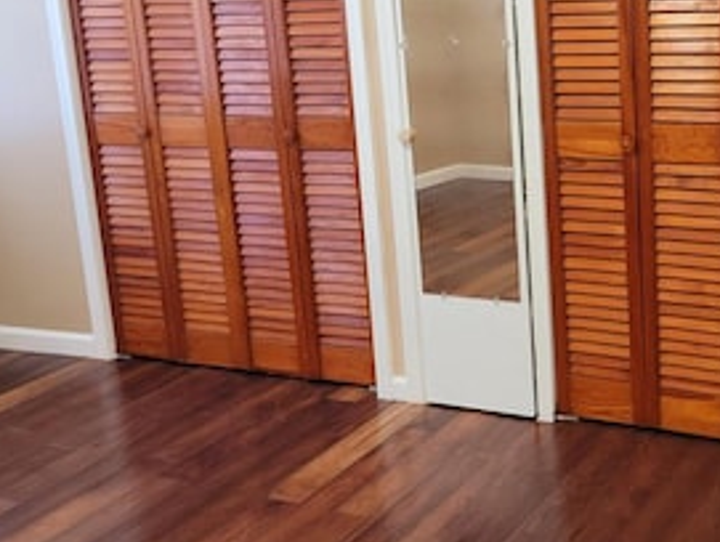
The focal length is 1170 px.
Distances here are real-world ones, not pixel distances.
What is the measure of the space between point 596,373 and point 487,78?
0.95 m

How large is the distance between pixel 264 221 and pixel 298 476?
1.03 metres

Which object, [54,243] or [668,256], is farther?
[54,243]

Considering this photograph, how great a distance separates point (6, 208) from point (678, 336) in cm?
269

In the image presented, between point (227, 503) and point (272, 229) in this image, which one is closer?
point (227, 503)

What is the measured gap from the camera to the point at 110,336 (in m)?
4.63

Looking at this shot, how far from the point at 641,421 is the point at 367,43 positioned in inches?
56.8

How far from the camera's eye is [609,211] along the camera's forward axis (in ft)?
11.1

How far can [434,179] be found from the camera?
145 inches

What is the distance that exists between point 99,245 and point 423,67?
62.1 inches

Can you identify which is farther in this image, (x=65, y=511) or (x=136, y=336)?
(x=136, y=336)

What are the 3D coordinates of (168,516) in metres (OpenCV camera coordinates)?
(-0.50, 0.66, 3.29)

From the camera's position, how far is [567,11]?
328 centimetres

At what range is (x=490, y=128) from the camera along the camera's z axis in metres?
3.52

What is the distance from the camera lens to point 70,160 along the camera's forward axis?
4.48 meters

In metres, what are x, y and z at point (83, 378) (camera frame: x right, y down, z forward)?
(-0.99, 0.39, 4.47)

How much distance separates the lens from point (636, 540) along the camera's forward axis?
2.86 meters

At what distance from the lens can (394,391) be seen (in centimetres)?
392

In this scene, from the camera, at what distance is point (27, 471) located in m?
3.71

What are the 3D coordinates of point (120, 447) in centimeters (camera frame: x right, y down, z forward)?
(-73, 55, 380)

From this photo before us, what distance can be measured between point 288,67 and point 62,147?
1058 millimetres
